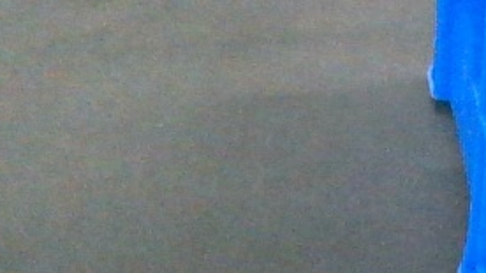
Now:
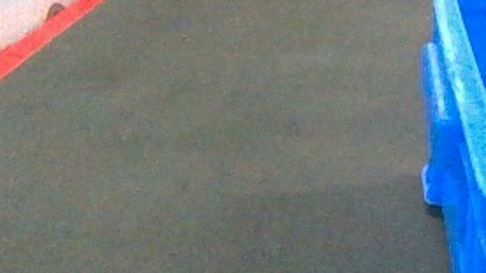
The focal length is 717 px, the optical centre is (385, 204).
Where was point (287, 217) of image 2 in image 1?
[281, 114]
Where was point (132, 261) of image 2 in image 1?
[111, 151]
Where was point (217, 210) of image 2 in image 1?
[205, 108]
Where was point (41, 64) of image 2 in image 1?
out of view
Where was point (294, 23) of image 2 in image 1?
out of view
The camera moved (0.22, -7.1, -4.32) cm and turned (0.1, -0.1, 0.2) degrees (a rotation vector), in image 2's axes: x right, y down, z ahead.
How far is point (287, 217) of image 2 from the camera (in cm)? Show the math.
In image 1: (281, 114)
Lens distortion: small
With the camera's turn undone = (281, 114) rotated by (-0.1, 0.1, -0.2) degrees = (282, 116)
Parallax in y = 116 - 217 = -101 px
Pixels from centre = 116 - 204 = -88 px
Depth = (focal length × move down - pixels from centre × move ahead) / parallax = (717 × (-7.1) - (-88) × (-4.32)) / (-101) = (-5090.7 - 380.16) / (-101) = -5470.86 / (-101) = 54.2 cm
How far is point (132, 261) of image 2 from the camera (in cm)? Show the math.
In image 1: (111, 151)
Lens distortion: small
With the camera's turn undone = (111, 151) rotated by (-0.1, 0.1, -0.2) degrees = (112, 153)
Parallax in y = 153 - 261 = -108 px
Pixels from centre = 153 - 204 = -51 px
Depth = (focal length × move down - pixels from centre × move ahead) / parallax = (717 × (-7.1) - (-51) × (-4.32)) / (-108) = (-5090.7 - 220.32) / (-108) = -5311.02 / (-108) = 49.2 cm
